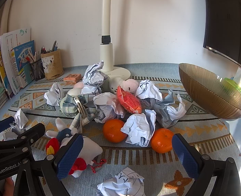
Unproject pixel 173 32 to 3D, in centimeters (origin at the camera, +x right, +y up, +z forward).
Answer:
(21.2, 27.5, 33.5)

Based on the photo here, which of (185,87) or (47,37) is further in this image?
(47,37)

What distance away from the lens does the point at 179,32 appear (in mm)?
328

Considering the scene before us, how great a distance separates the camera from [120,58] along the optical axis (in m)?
0.42

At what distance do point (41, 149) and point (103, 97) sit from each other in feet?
0.52

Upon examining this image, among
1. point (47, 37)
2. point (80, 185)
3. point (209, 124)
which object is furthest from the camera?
point (47, 37)

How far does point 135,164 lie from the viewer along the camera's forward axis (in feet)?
0.43

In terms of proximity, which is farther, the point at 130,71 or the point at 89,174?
the point at 130,71

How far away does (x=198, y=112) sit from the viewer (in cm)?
21.6

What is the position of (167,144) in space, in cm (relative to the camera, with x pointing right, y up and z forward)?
(6.6, -6.5, 12.8)

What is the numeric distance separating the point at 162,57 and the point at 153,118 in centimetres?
35.7

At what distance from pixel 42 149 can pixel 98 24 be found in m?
0.44

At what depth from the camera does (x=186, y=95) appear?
0.914 feet

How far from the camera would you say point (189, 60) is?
15.41 inches

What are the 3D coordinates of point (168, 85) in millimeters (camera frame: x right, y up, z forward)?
(160, 43, 327)

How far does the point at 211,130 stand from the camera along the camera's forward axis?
0.16 m

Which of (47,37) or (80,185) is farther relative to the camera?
(47,37)

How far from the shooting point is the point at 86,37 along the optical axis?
37.8 cm

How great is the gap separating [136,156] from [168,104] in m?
0.12

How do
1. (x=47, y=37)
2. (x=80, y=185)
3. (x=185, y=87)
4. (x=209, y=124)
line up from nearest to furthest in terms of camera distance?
1. (x=80, y=185)
2. (x=209, y=124)
3. (x=185, y=87)
4. (x=47, y=37)

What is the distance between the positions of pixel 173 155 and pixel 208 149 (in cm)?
8.2

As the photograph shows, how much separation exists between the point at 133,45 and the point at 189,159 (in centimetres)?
42.2

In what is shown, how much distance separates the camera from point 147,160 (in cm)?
13.5
